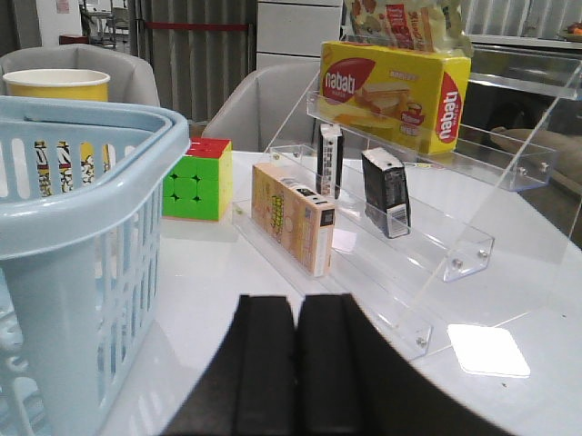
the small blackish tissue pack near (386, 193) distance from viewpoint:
398 mm
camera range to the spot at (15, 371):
235 mm
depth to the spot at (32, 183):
386 mm
